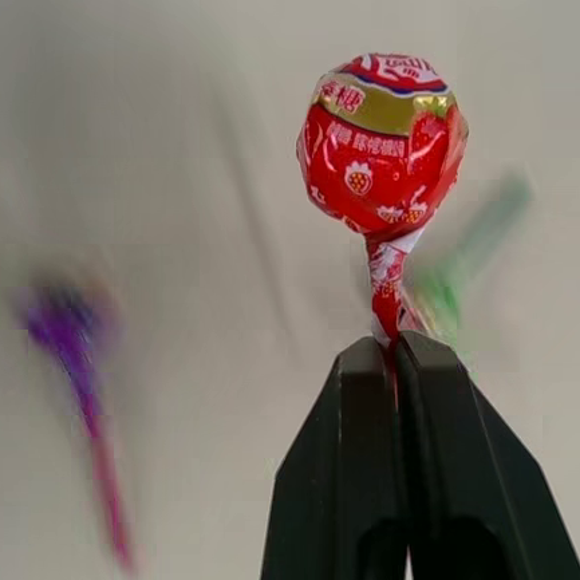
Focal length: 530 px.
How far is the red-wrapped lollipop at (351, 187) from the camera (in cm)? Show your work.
True size ≈ 2.3 cm
Edge pixels: (302, 176), (437, 208)
Apparent size = √((437 - 302)² + (208 - 176)²) = 139 px
Depth = focal length · true size / apparent size = 530 · 2.3 / 139 = 8.8 cm
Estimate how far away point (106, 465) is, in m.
0.155
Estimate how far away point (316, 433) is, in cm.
7.1
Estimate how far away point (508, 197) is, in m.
0.208
